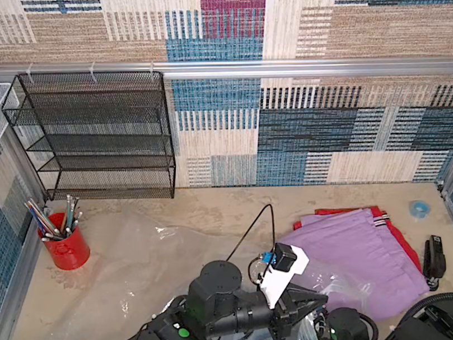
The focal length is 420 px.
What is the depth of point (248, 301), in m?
0.627
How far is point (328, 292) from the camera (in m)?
0.677
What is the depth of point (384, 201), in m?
1.213
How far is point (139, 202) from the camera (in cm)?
121.5
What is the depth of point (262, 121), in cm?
110.4
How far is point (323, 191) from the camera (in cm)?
123.5
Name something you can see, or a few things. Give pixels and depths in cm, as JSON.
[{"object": "red folded trousers", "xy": [378, 214], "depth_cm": 111.2}, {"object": "red pen cup", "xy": [69, 251], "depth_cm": 101.5}, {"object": "black wire mesh shelf", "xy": [93, 134], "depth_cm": 111.8}, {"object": "small black device", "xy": [433, 268], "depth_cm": 100.1}]
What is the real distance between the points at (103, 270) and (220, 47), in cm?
58.0
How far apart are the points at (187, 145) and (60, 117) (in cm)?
32.9
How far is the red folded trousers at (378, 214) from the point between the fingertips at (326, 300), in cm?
51.7
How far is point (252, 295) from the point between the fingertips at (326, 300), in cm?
12.7
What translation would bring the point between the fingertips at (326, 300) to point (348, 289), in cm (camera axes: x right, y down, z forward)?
7.4, 0.1, 14.1
